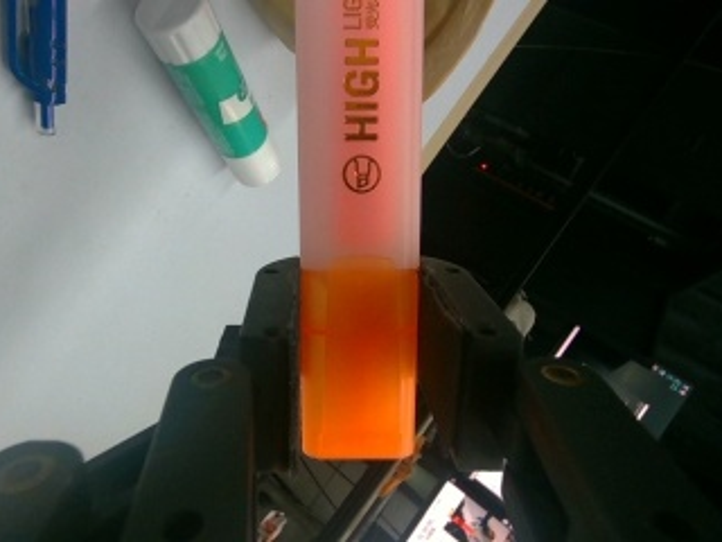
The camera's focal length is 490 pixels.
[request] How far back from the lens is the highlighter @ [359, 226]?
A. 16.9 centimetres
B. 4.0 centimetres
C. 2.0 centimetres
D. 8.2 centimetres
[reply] D
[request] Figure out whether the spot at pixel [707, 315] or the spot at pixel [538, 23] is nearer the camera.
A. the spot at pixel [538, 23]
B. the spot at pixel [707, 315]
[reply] A
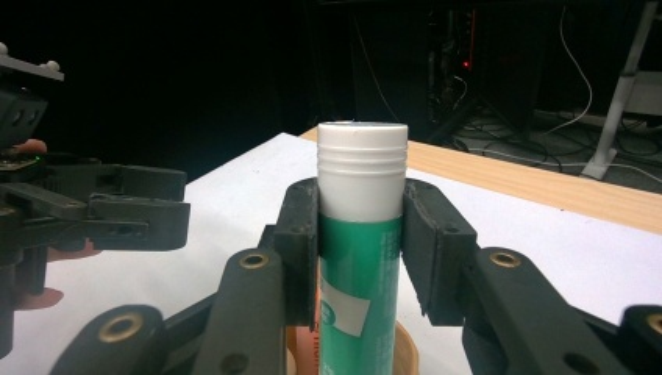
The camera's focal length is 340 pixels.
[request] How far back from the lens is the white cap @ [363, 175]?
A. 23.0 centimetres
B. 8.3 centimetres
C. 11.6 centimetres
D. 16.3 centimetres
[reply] B
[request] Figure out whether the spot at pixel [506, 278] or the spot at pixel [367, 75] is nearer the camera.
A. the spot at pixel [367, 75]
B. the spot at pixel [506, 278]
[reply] B
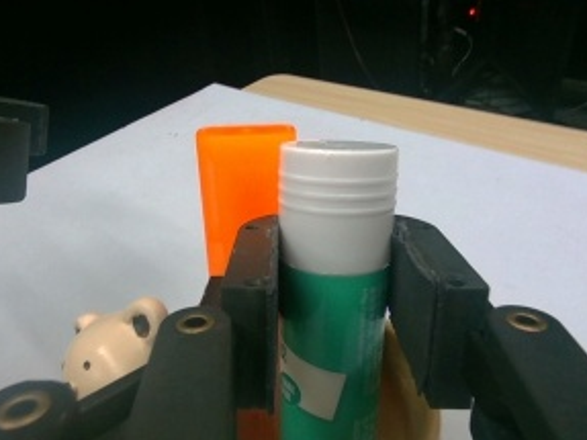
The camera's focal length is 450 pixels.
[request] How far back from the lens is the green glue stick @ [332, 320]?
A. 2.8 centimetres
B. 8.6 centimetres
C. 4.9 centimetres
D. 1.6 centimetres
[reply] B
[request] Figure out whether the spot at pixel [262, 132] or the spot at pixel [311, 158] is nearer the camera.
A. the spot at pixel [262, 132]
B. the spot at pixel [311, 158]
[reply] B
